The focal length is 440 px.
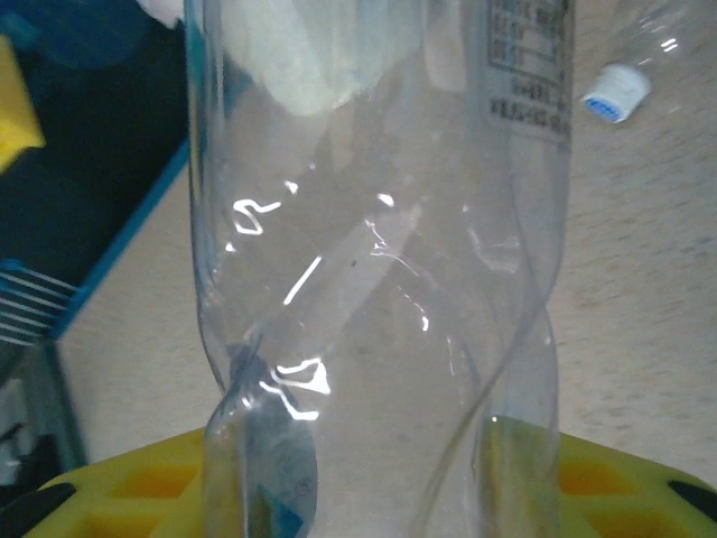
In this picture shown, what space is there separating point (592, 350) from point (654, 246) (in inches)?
2.75

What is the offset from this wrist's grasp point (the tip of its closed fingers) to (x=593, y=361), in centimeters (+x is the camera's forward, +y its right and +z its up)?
(14.8, 12.7, -1.4)

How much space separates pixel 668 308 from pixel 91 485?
0.866 feet

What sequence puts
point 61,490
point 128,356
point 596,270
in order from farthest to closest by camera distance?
point 128,356
point 596,270
point 61,490

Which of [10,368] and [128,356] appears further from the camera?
[10,368]

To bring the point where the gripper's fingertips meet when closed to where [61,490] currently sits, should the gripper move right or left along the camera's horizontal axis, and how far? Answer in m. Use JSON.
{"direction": "left", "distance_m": 0.044}

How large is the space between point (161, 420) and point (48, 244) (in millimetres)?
390

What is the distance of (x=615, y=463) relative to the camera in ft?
0.225

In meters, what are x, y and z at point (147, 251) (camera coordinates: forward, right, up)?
(0.592, -0.288, 0.030)

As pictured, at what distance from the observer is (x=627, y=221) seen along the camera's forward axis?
10.28 inches

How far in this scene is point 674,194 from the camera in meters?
0.252

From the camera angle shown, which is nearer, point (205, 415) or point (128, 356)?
point (205, 415)

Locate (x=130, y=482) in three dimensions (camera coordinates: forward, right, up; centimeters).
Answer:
(6.8, -3.6, -3.3)

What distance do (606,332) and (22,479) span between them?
0.621 meters

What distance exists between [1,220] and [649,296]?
746mm

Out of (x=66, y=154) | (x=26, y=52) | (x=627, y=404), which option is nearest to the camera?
(x=627, y=404)

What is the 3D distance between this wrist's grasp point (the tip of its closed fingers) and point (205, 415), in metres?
0.345

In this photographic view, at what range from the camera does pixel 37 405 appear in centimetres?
57.9

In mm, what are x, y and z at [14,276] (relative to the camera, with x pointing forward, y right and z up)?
(630, -503, -4)

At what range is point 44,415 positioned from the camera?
21.76 inches

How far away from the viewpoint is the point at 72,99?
23.13 inches

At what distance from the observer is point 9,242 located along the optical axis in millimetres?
610

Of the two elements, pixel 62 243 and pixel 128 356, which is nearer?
pixel 128 356

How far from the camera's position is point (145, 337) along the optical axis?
505mm

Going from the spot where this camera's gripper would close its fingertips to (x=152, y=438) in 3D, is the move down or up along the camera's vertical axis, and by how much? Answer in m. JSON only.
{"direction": "down", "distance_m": 0.125}

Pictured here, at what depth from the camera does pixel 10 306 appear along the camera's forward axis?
642 millimetres

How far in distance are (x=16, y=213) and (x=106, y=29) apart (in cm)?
28.0
